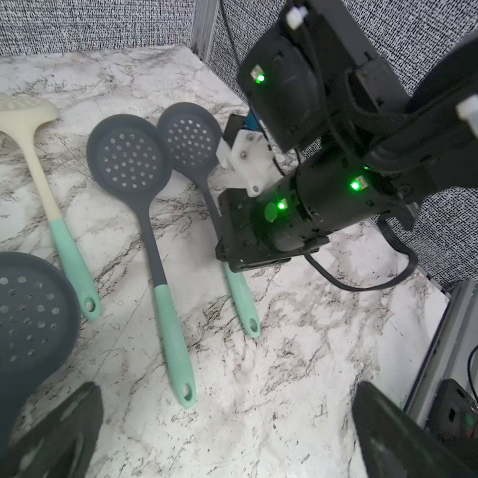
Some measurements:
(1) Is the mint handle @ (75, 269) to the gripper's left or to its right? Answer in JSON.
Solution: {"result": "left"}
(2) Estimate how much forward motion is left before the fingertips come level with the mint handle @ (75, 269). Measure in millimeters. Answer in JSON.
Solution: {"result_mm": 159}
